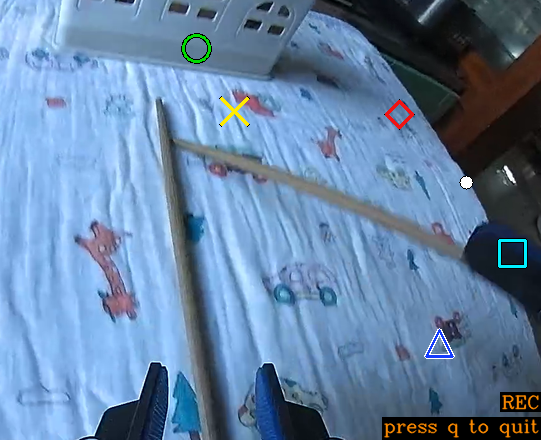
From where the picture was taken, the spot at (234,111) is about 282 mm away.
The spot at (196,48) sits 281 mm from the camera.
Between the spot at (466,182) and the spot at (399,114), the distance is 121 mm.
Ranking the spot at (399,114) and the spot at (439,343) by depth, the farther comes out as the spot at (399,114).
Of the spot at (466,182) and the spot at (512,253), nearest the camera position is the spot at (512,253).
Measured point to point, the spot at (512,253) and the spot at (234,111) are 218 mm apart.
